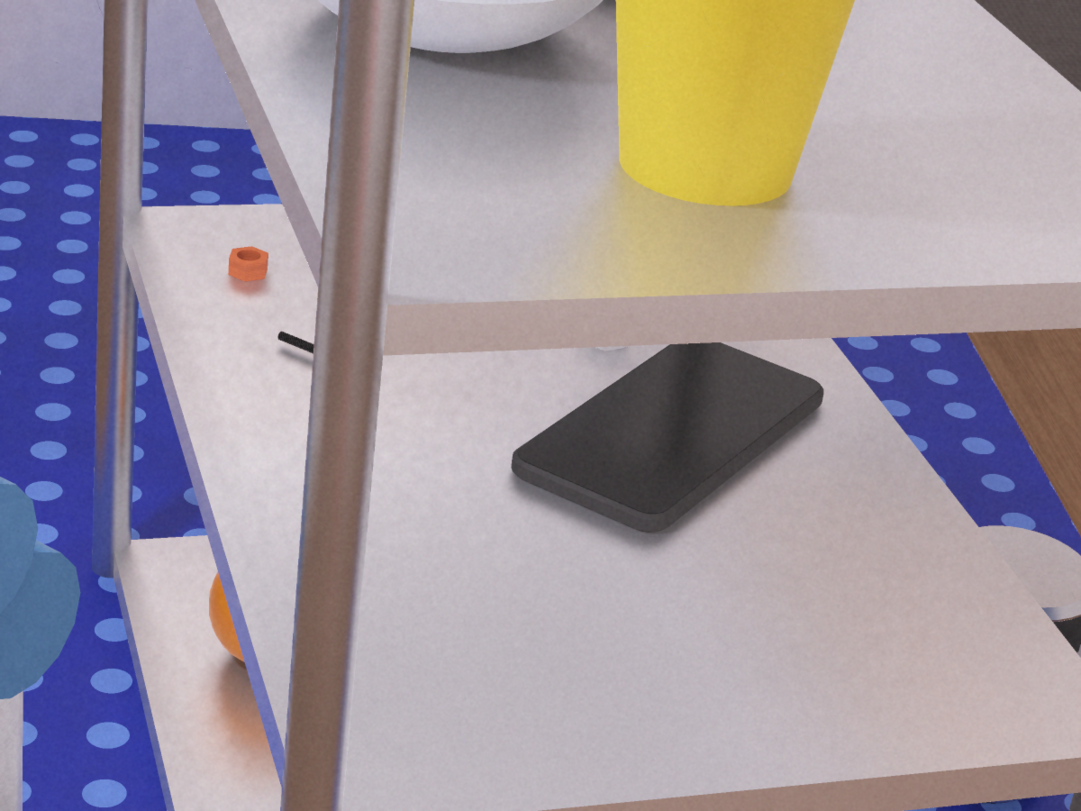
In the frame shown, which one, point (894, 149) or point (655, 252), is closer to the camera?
point (655, 252)

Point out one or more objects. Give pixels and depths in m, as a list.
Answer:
- nut (248,263): 1.046 m

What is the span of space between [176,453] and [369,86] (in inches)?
28.17

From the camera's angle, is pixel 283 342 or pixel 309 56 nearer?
pixel 309 56

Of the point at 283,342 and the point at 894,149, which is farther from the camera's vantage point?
the point at 283,342

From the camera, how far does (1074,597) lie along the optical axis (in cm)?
106.5

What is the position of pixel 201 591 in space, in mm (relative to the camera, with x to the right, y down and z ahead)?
(-164, 90, 1160)

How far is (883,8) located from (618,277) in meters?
0.27

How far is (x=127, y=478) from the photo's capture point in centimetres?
116.4

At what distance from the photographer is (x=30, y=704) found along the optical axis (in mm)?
1095

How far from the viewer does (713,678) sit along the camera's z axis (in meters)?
0.83

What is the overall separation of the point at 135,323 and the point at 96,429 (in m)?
0.06

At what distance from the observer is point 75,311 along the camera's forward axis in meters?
1.42

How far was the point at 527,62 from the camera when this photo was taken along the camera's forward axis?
815 millimetres

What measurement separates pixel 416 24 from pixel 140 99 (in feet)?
1.04

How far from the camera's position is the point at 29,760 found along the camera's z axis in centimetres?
106.0

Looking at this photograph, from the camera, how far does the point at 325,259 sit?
0.63 meters

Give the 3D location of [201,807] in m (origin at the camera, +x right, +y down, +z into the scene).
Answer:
(-0.144, 0.171, 1.022)
